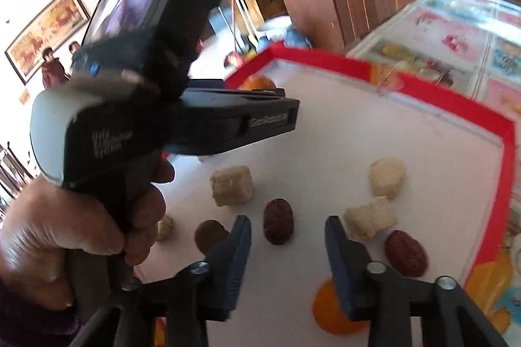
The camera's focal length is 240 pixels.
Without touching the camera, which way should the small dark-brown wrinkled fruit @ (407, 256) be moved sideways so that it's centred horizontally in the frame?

Left

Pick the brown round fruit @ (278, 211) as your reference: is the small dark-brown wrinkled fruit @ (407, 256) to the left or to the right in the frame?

Right

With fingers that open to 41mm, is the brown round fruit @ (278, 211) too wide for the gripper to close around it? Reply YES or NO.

NO

